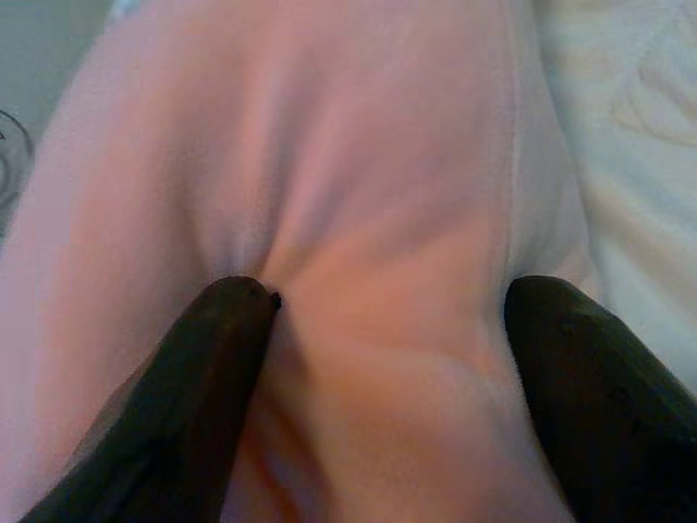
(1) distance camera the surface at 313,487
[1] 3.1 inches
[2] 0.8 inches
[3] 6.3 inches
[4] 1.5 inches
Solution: 1
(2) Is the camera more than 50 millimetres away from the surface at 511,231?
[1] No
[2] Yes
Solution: 2
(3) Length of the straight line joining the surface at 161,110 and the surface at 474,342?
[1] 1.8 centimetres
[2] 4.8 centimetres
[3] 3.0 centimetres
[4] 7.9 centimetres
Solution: 4
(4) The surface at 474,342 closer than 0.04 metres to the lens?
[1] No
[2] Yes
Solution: 1
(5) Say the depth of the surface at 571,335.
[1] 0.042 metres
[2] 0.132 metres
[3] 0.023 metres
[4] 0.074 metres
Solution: 4
